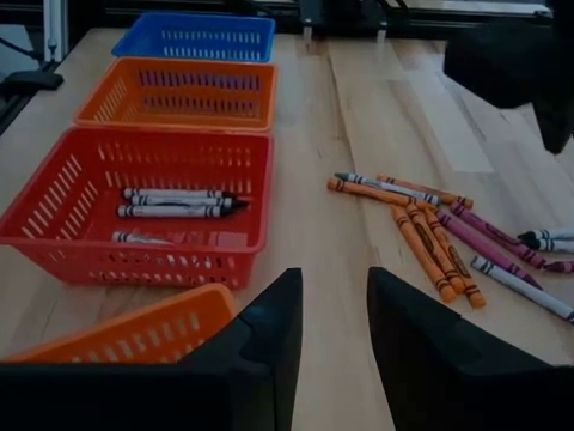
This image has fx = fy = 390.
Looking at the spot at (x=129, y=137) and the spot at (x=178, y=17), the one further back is the spot at (x=178, y=17).
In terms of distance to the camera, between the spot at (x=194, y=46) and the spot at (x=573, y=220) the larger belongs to the spot at (x=194, y=46).
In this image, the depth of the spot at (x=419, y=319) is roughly 2.9 inches.
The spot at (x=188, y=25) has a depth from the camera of 17.9 inches.
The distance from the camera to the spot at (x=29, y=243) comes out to 8.5 inches.
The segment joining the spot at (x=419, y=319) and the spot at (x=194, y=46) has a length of 18.6 inches.
